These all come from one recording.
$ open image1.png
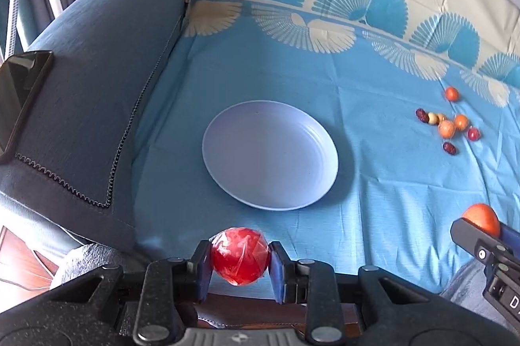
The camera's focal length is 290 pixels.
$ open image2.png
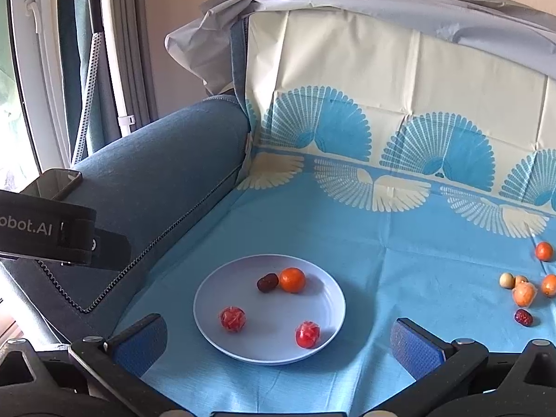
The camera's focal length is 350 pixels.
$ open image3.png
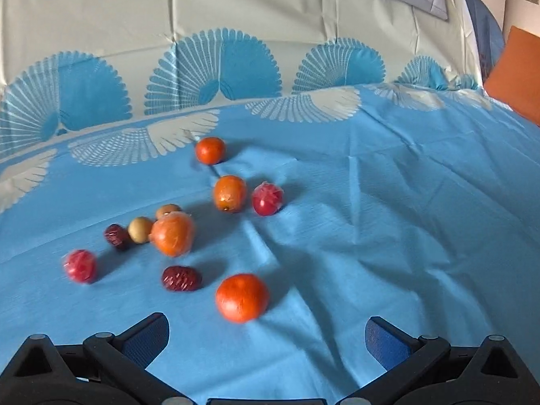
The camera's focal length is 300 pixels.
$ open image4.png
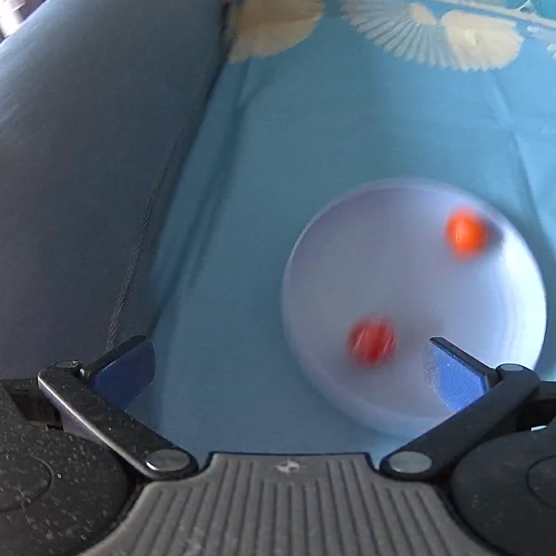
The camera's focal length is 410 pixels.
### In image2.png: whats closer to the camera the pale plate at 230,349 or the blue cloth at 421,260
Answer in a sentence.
Of the blue cloth at 421,260 and the pale plate at 230,349, the one nearer the lens is the pale plate.

